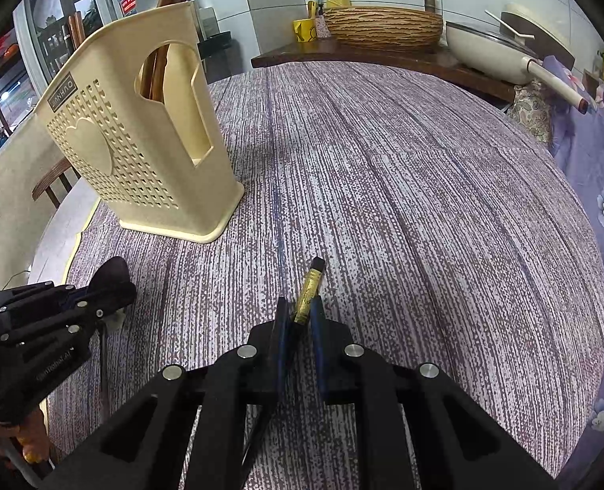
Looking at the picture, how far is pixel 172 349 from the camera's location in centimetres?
12.4

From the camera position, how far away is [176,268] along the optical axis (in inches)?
6.22

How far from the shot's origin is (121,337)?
13.0cm

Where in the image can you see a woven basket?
(381, 23)

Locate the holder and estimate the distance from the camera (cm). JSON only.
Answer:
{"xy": [138, 143], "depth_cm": 9.7}

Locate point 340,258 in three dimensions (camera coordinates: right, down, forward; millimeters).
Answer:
(23, 8, 146)

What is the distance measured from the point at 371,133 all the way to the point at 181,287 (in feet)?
0.725

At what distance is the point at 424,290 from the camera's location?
0.126 metres

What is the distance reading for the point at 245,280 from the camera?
5.74 inches

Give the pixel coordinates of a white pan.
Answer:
(484, 49)

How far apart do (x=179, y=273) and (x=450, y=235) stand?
0.187m

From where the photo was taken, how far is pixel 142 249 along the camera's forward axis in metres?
0.174

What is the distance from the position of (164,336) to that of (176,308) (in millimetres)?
20

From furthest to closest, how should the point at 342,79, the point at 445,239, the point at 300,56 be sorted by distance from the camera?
the point at 300,56 > the point at 342,79 > the point at 445,239

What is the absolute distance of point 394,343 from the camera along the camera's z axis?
0.112 meters

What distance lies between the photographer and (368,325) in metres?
0.120

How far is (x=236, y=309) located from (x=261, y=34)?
0.910 meters

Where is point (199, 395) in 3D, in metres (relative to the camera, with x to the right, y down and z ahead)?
(-0.032, 0.048, 0.062)

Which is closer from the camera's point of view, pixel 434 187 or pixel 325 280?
pixel 325 280

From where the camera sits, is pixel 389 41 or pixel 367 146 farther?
pixel 389 41

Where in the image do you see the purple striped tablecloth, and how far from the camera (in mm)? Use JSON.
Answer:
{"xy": [416, 183], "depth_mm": 174}
